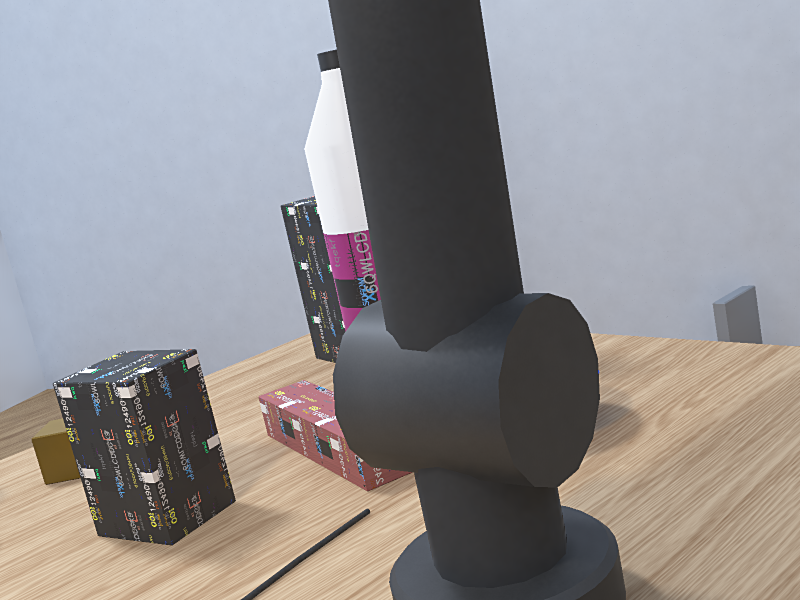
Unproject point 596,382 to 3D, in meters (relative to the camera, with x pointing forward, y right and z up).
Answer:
(0.494, 0.097, -0.041)

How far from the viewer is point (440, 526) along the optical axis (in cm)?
48.6

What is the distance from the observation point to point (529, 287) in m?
3.797

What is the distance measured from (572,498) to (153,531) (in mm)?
290

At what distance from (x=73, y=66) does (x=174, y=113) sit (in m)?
0.561

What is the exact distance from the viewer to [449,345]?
17.77 inches

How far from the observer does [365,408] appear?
477 mm

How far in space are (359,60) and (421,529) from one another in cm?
32.0

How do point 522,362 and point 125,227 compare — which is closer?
point 522,362

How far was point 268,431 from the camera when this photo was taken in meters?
0.868

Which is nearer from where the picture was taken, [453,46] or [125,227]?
[453,46]

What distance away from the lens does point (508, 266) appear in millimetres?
461

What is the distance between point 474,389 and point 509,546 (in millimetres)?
90

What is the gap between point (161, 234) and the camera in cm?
448.2

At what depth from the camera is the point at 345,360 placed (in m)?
0.488

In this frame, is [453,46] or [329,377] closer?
[453,46]

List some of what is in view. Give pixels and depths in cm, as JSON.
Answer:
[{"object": "box", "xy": [146, 444], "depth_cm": 67.5}]

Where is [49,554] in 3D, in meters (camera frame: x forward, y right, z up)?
(0.719, -0.253, -0.184)
